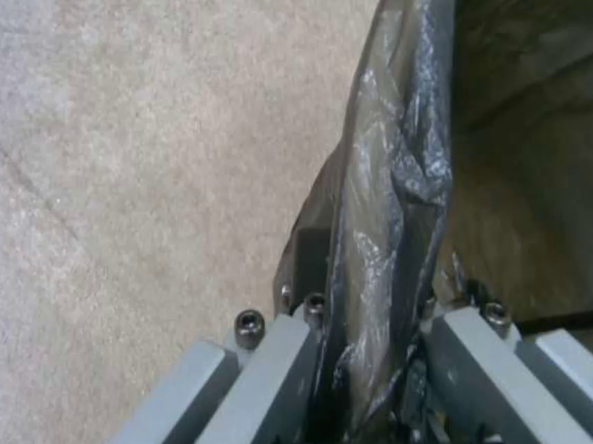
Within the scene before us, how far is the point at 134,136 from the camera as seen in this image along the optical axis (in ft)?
1.003

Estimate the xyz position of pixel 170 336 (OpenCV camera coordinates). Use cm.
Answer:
(-9.8, 6.7, 26.5)

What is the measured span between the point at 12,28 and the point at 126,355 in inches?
9.82

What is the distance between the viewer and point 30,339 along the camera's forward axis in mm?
246

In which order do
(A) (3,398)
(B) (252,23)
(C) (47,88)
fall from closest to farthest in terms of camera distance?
(A) (3,398) → (C) (47,88) → (B) (252,23)

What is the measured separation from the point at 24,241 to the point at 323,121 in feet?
0.900

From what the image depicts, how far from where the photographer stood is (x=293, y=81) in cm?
36.5

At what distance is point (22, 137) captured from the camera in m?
0.283

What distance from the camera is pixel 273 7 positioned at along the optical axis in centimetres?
38.5

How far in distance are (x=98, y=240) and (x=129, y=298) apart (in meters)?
0.045

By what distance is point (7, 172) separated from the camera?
27.3 centimetres

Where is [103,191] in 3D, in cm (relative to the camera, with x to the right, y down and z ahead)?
(-16.3, -1.9, 28.6)

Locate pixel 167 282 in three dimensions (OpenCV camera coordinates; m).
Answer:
(-0.105, 0.037, 0.277)

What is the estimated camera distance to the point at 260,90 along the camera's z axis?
35.2 cm

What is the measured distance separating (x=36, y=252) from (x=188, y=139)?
0.451 ft

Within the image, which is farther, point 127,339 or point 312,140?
point 312,140

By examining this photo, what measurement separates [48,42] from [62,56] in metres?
0.017

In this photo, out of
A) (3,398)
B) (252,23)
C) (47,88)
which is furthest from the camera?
(252,23)

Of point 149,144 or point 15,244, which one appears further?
point 149,144

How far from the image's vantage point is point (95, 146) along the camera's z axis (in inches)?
11.63

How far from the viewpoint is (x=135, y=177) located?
0.970ft

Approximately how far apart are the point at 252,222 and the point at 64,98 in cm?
18.6
